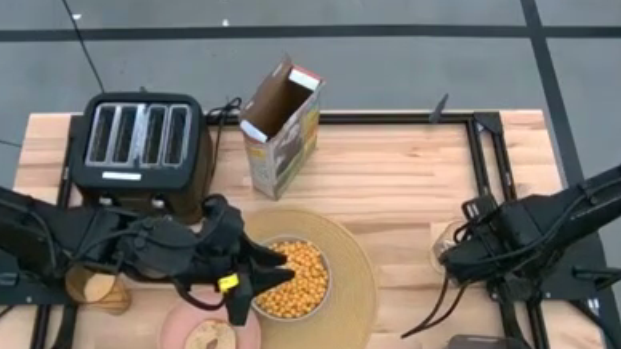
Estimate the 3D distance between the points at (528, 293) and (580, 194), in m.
0.214
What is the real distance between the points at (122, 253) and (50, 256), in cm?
37.2
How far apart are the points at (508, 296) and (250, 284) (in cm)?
47.7
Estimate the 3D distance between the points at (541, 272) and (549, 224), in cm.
26.7
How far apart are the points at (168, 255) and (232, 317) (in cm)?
11.1
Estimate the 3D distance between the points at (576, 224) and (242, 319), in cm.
59.3
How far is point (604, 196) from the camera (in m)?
0.678
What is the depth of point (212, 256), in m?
0.626
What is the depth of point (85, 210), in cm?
62.2
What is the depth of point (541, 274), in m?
0.909
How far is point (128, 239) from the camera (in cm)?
55.2
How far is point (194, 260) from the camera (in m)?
0.629
